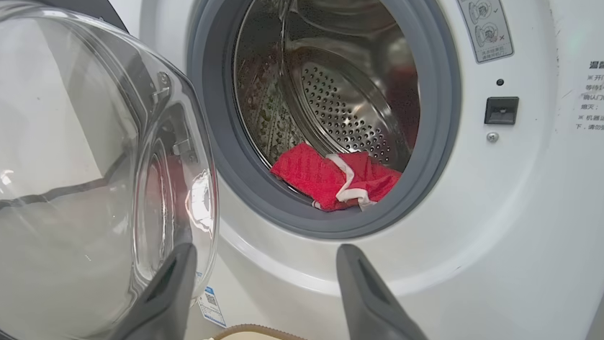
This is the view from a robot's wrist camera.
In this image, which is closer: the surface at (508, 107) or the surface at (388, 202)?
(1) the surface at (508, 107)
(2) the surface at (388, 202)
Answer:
1
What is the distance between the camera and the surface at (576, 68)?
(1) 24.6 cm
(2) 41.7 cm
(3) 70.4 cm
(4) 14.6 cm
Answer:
1
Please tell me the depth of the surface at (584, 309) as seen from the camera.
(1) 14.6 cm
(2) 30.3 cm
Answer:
2
